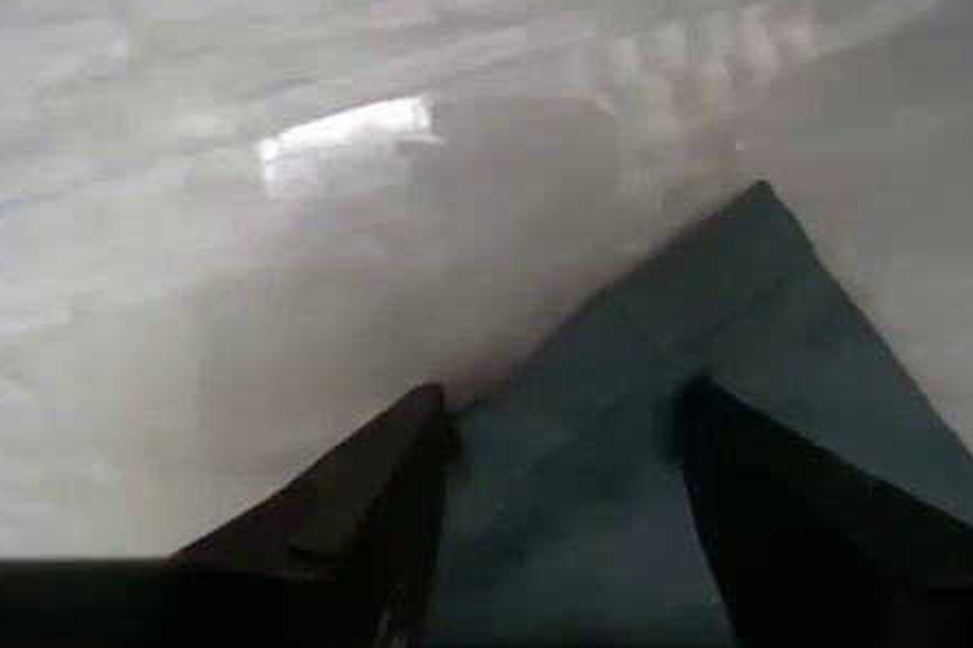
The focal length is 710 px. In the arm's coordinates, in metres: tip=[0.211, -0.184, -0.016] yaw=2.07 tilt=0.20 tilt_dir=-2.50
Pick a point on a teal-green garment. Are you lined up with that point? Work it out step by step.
Teal-green garment: pixel (571, 577)
Spot straight below the gripper: (562, 420)
Gap right in the picture ≈ 0.003 m
Gap up in the picture ≈ -0.026 m
Picture right, in the arm's axes = (cos(yaw), sin(yaw)) = (cos(2.07), sin(2.07)) = (-0.479, 0.878)
Picture up, in the arm's axes = (-sin(yaw), cos(yaw)) = (-0.878, -0.479)
Move = gap right * picture right + gap up * picture up = 0.003 * (-0.479, 0.878) + (-0.026) * (-0.878, -0.479) = (0.021, 0.015) m
Target = tip + move = (0.211, -0.184) + (0.021, 0.015) = (0.232, -0.169) m
Length of the move = sqrt(0.021^2 + 0.015^2) = 0.026 m
Lined up (within 0.02 m)? 0.026 >= 0.02, so no
